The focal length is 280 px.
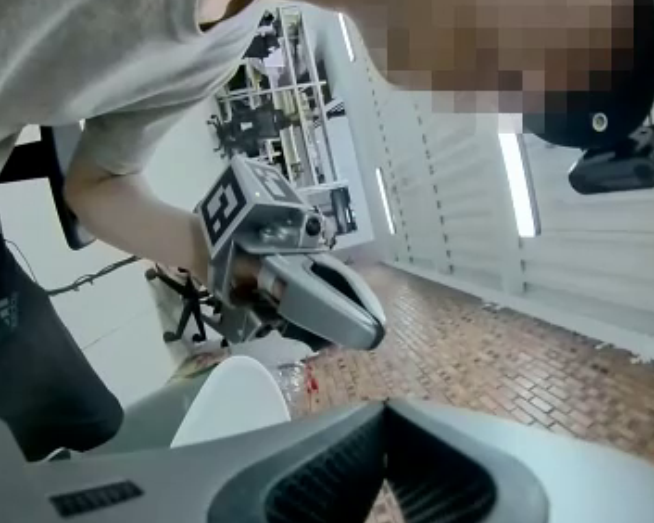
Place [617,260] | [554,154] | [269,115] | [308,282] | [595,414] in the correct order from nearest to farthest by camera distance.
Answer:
[308,282], [595,414], [617,260], [554,154], [269,115]

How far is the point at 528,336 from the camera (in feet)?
4.920

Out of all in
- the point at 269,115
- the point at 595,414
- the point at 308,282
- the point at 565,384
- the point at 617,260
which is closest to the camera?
the point at 308,282

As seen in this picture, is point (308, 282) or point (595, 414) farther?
point (595, 414)

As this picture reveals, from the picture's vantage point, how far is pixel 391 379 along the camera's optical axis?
161.1 cm

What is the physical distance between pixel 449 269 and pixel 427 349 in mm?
2196

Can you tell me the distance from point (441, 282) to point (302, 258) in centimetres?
335.3

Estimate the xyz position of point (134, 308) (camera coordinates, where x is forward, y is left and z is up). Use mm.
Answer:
(1304, 979, -233)

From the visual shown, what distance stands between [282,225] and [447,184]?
11.352 feet

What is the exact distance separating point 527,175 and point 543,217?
0.623m

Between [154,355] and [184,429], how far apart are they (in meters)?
1.005

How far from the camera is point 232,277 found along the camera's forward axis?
249 millimetres

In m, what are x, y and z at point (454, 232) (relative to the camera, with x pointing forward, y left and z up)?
(3.331, -1.646, 0.379)

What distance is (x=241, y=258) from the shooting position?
0.796 feet

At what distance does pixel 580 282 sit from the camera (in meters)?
1.614

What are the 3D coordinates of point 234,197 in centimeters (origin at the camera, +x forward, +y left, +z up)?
(25.0, 8.5, 5.7)

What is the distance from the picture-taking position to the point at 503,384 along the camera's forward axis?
1.184m

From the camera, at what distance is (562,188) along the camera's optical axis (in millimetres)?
1617

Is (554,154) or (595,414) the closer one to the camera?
(595,414)

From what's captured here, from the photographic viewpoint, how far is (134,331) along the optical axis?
4.115ft

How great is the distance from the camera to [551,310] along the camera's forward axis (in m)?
1.676

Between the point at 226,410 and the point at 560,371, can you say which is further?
the point at 560,371

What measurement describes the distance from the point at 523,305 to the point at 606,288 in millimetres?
690
